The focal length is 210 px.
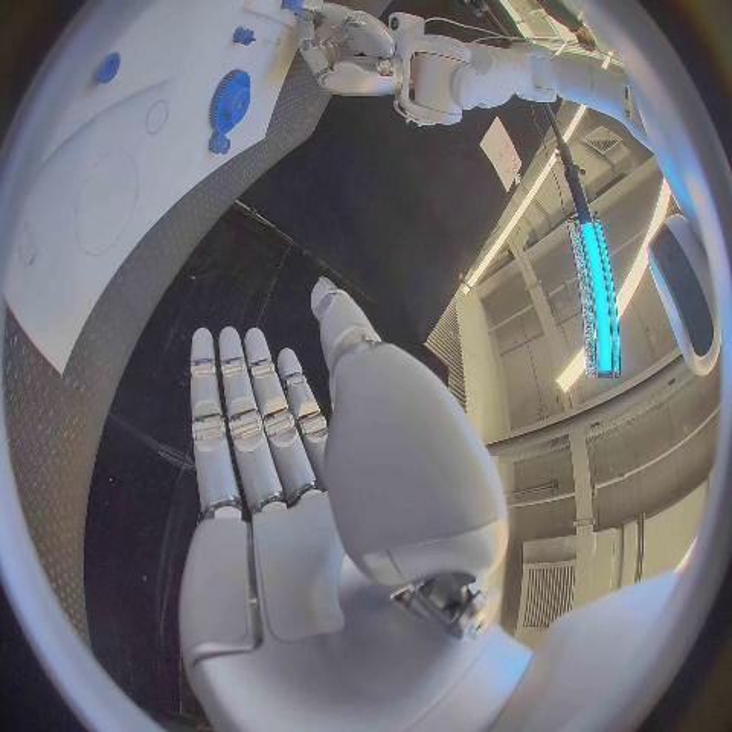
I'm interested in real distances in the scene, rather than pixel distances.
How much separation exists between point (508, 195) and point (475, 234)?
12.01 inches

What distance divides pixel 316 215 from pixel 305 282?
0.261 metres

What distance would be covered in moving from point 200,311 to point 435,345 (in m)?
1.567

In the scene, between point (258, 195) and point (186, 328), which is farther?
point (258, 195)

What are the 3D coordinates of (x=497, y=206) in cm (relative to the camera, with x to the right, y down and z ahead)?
(77.0, -71.3, 86.2)

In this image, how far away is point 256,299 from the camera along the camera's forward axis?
772 mm

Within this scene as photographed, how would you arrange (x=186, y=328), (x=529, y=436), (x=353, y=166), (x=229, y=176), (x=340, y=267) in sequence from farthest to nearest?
(x=529, y=436)
(x=340, y=267)
(x=353, y=166)
(x=186, y=328)
(x=229, y=176)

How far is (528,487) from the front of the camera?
171.4cm

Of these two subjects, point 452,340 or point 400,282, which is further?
point 452,340

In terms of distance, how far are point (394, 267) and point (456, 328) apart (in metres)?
1.223

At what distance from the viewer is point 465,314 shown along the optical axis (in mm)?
2182

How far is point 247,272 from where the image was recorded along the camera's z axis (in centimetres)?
76.8

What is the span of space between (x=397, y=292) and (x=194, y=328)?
3.147ft

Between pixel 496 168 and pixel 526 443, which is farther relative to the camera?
pixel 526 443

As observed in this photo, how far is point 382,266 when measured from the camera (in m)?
1.004

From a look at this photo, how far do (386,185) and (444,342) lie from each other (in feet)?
3.998

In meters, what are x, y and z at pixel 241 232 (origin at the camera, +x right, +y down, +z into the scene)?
(-0.539, -0.489, 0.775)

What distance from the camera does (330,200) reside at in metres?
0.820

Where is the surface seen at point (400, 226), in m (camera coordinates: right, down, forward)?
(0.198, -0.546, 0.906)

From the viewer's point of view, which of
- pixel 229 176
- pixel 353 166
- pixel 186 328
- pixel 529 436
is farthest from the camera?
pixel 529 436

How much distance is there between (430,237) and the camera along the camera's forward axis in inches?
37.06

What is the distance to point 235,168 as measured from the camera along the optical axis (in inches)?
8.91

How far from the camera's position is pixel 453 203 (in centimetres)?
85.4
